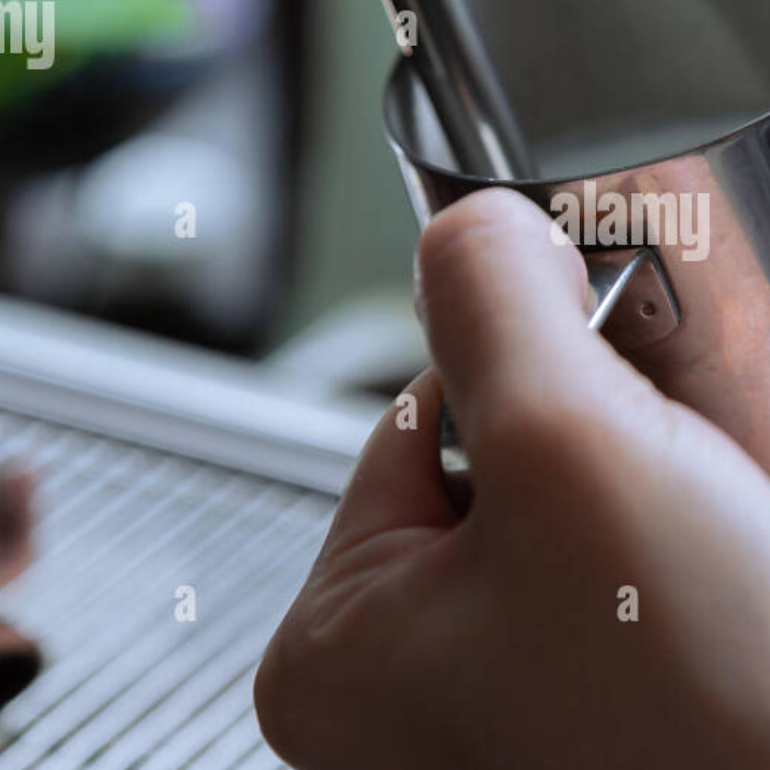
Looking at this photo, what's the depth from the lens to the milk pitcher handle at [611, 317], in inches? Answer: 12.2 inches
